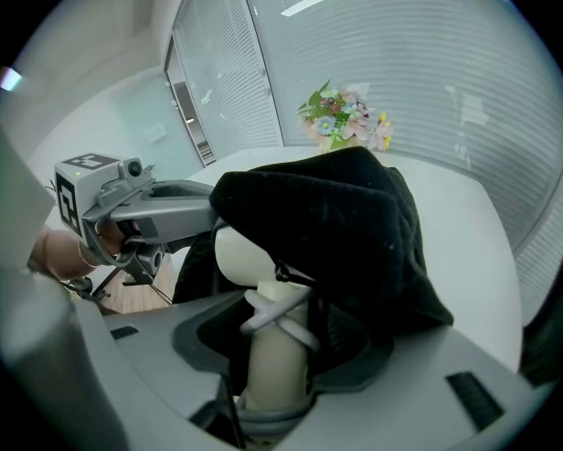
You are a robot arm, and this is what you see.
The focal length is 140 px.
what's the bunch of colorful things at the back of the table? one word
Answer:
flowers
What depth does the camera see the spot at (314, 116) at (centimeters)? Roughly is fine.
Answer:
28
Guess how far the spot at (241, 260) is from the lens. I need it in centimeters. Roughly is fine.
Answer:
9
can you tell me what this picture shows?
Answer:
a wide-angle view from a gripper shows dark fabric draped over a pale object with a grey cord wrapped around it, with another gripper on the left and a white table with flowers behind.
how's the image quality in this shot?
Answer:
it's brightly lit but a bit soft, with dark rounded corners from the wide lens.
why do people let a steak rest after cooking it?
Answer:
resting helps the meat hold onto its juices when it's cut.
